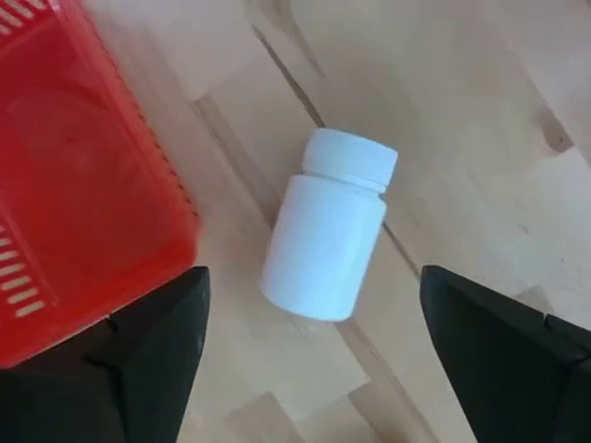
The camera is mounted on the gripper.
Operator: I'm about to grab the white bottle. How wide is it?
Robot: 37 millimeters
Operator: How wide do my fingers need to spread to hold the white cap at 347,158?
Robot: 17 millimeters
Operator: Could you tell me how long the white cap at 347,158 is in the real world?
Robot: 33 millimeters
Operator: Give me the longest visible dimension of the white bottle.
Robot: 69 millimeters
